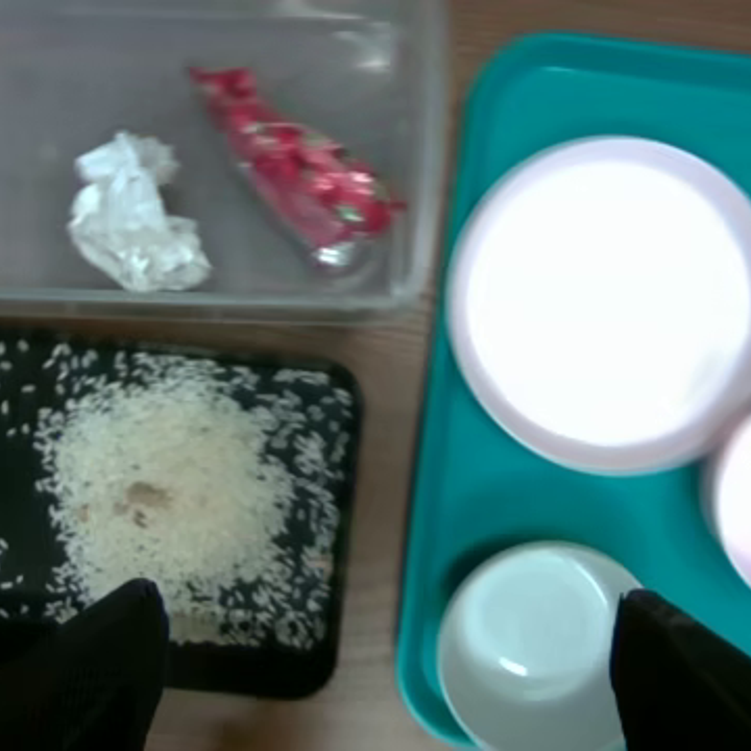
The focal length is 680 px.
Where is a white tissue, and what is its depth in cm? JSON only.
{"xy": [136, 240], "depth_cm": 35.6}
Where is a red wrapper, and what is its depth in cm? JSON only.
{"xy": [318, 186], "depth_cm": 34.6}
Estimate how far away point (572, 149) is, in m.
0.370
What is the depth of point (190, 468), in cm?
39.0
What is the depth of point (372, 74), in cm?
38.8
